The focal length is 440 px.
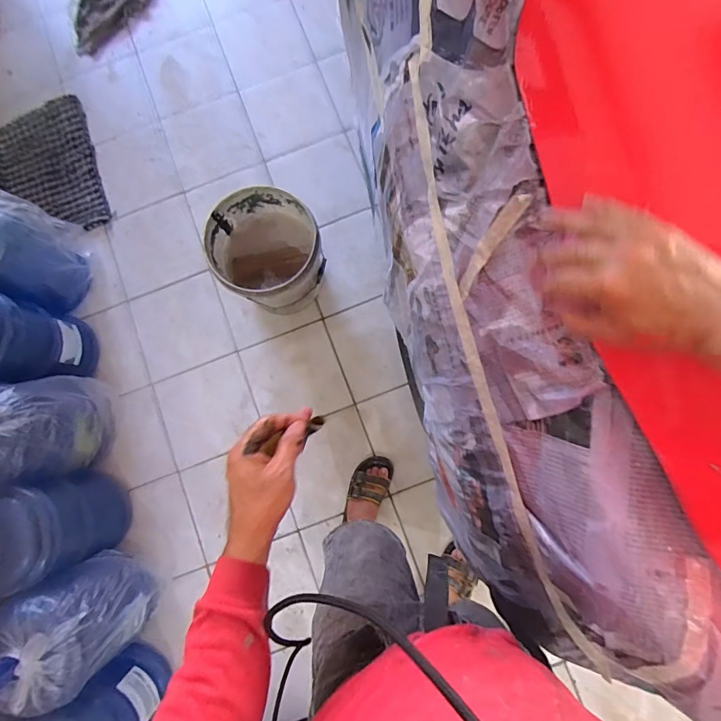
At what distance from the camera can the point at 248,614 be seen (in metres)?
0.406

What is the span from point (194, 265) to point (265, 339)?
0.371m

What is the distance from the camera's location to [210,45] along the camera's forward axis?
1.612 m

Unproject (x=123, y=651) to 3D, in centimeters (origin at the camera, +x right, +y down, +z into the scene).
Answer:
(-61.8, 75.8, 114.2)

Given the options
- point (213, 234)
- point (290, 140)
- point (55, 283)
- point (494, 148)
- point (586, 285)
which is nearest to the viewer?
point (586, 285)

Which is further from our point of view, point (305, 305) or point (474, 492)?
point (305, 305)

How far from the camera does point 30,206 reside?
126.3 centimetres

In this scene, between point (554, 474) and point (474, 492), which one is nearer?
point (554, 474)

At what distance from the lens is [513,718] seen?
0.307m

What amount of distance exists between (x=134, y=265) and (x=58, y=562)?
908 millimetres

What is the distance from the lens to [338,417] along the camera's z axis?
1.364m

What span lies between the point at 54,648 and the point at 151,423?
23.82 inches

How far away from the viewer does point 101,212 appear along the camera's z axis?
4.948 ft

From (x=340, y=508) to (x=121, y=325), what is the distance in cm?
91.5

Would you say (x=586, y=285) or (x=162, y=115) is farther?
(x=162, y=115)

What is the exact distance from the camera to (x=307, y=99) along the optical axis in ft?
5.096

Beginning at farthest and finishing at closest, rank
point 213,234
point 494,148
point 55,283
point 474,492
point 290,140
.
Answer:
1. point 290,140
2. point 55,283
3. point 213,234
4. point 474,492
5. point 494,148

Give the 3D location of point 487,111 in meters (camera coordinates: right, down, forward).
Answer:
(0.133, -0.261, 0.460)

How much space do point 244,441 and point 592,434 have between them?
345mm

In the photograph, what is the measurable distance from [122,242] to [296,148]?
673 millimetres

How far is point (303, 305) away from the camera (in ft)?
4.581

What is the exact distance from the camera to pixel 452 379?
0.580 metres

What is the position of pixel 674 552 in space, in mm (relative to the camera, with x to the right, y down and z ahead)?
(286, 175, 399)
